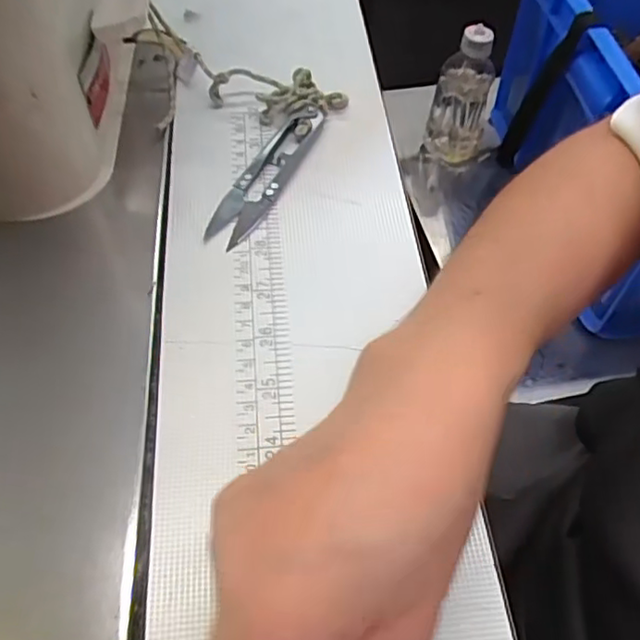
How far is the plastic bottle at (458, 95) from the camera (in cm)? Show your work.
Edges: (475, 24), (447, 164)
Actual size: about 15.7 cm
Size in pixels = sqrt((475 - 447)^2 + (164 - 24)^2) = 143 px
Focal length: about 620 px
Depth = focal length * actual size / size in pixels = 620 * 15.7 / 143 = 68.1 cm
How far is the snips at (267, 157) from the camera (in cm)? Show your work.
Edges: (306, 108), (209, 241)
Actual size: about 8.4 cm
Size in pixels = sqrt((306 - 209)^2 + (241 - 108)^2) = 165 px
Depth = focal length * actual size / size in pixels = 620 * 8.4 / 165 = 31.6 cm
